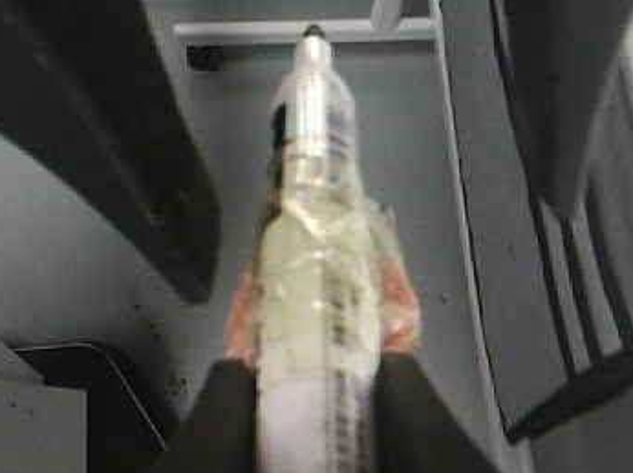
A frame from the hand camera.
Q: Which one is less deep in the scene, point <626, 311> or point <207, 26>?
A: Point <626, 311>
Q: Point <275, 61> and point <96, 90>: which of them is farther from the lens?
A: Point <275, 61>
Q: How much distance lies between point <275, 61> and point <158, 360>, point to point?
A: 0.5 meters
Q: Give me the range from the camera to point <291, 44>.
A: 1.3 meters
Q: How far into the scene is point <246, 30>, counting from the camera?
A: 1.2 meters
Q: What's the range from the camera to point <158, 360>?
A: 1.1 meters
